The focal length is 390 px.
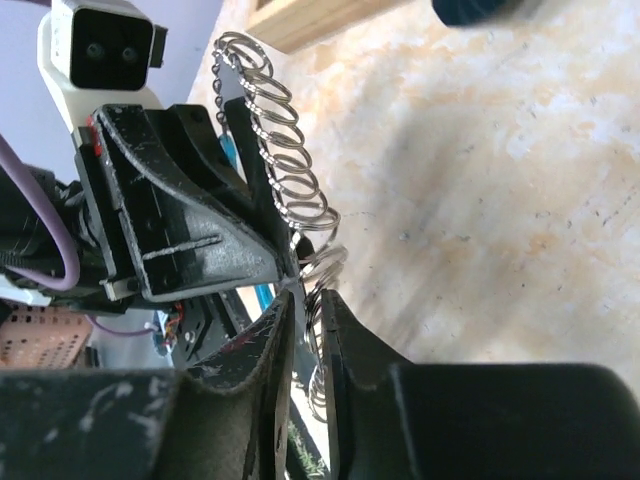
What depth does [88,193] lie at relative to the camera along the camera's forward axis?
198 mm

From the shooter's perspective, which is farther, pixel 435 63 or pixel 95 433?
pixel 435 63

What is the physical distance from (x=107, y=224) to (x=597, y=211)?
0.775 ft

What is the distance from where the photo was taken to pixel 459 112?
0.787ft

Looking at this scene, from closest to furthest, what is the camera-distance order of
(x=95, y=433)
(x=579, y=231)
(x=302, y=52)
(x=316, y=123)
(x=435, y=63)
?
(x=95, y=433) → (x=579, y=231) → (x=435, y=63) → (x=316, y=123) → (x=302, y=52)

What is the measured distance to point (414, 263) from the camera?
24.8cm

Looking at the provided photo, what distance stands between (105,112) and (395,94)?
19.1 centimetres

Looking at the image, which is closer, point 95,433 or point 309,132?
point 95,433

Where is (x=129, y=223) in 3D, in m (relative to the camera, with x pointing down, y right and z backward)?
(-0.010, -0.092, -0.189)

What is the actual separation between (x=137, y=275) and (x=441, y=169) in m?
0.185

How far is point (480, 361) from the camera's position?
0.676ft

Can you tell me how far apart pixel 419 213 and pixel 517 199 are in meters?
0.061

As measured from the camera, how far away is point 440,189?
24.2cm

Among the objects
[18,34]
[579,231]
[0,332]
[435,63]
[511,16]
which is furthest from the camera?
[0,332]

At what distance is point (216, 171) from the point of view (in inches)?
7.99

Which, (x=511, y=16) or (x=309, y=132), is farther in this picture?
(x=309, y=132)

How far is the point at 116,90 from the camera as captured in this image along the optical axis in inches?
8.57

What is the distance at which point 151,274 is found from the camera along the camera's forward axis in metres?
0.194

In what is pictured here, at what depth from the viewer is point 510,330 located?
0.197m

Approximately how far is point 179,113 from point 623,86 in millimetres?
217

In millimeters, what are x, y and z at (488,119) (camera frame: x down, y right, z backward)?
(-71, 97, -224)

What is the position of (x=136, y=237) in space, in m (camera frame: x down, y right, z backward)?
(-0.003, -0.090, -0.191)

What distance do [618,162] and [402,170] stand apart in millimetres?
123
